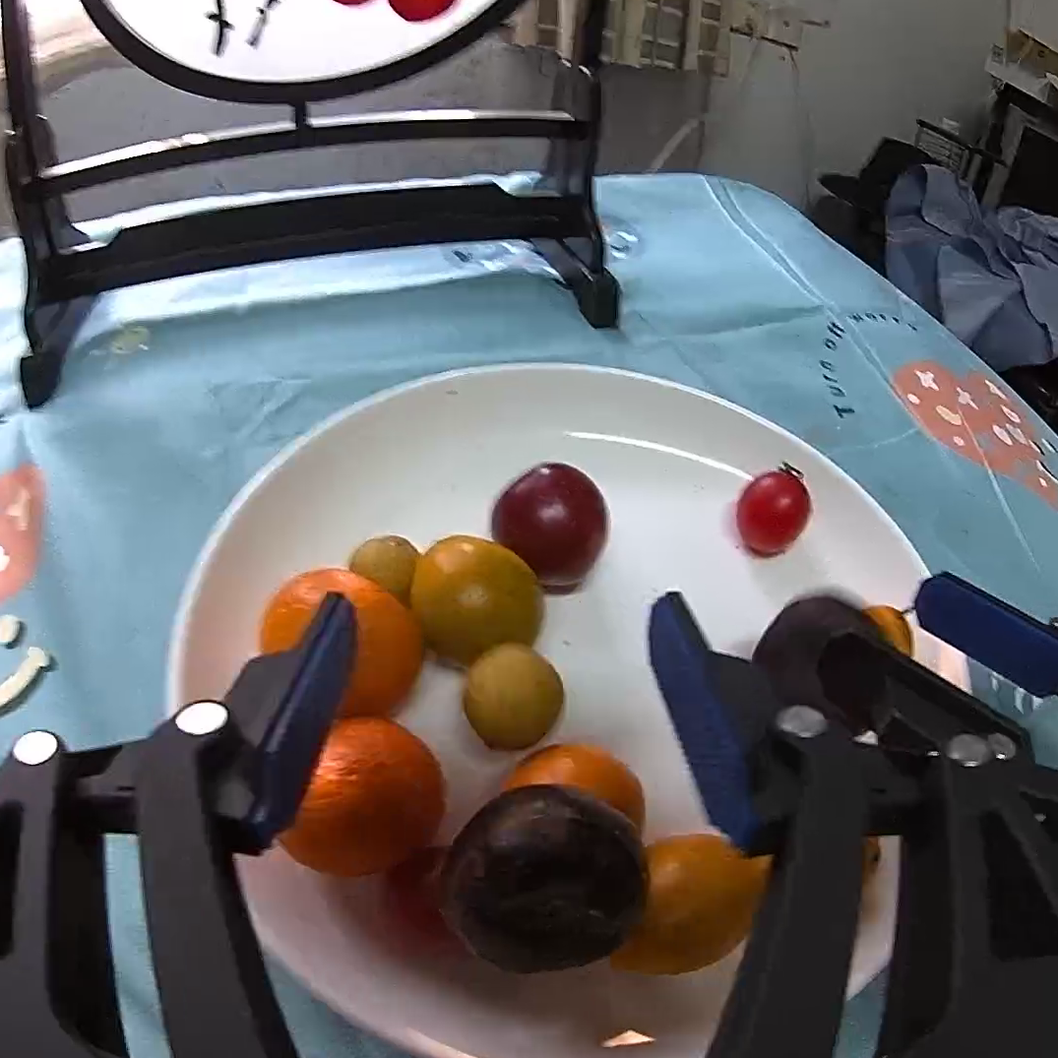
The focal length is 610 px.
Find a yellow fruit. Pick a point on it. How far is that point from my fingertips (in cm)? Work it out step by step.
Where the fingertips would meet: at (499, 603), depth ≈ 13.1 cm
Yellow fruit: at (475, 592), depth ≈ 16.2 cm
Ahead = object depth − fingertip depth = 16.2 − 13.1 = 3.1 cm
Right of the fingertips ≈ -0.6 cm
Down from the fingertips ≈ 0.5 cm
Total distance = √(ahead² + right² + down²) = √(3.1² + (-0.6)² + 0.5²) = 3.2 cm
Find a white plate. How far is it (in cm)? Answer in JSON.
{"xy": [414, 464], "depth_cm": 22.9}
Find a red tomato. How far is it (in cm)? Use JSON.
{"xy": [776, 503], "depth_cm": 21.1}
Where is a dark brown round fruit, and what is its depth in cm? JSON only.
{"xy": [546, 877], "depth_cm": 8.9}
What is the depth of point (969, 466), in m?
0.26
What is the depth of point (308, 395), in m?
0.28
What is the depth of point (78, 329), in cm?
31.7
